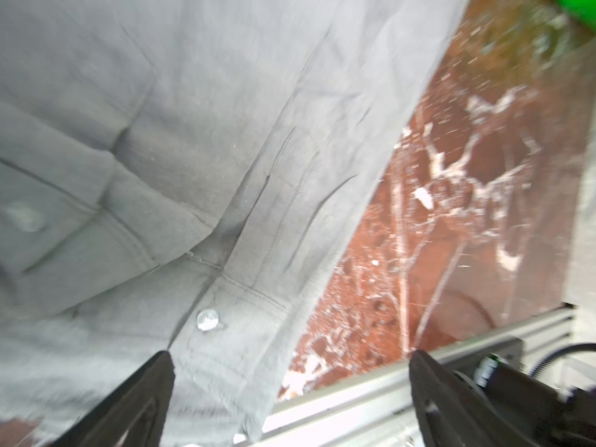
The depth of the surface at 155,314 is 142 millimeters.
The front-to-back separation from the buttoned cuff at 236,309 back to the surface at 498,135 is 126 millimeters.
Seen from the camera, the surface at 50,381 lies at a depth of 122 millimeters.
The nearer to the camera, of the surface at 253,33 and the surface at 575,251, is the surface at 253,33.
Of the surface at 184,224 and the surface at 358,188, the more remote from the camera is the surface at 358,188.
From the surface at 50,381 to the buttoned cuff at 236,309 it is 96 millimeters.
